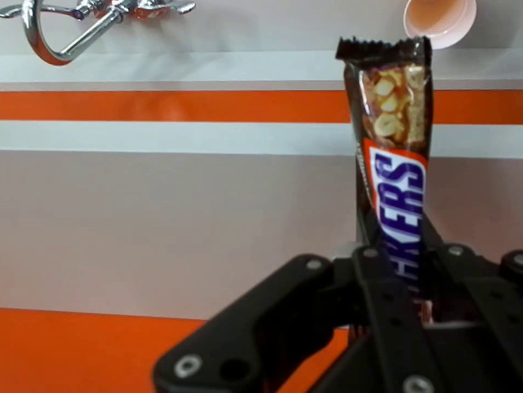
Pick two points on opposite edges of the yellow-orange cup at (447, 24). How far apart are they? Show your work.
Physical size ≈ 9.1 cm
Edges: (403, 24), (472, 24)
Size in pixels = 472 − 403 = 69 px
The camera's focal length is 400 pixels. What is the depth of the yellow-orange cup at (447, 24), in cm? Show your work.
Depth = focal length × physical size / size in pixels = 400 × 9.1 / 69 = 52.8 cm
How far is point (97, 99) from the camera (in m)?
0.648
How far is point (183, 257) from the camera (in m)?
0.279
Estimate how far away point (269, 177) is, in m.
0.213
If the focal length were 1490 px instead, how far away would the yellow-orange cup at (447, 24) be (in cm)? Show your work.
Depth = focal length × physical size / size in pixels = 1490 × 9.1 / 69 = 196.5 cm
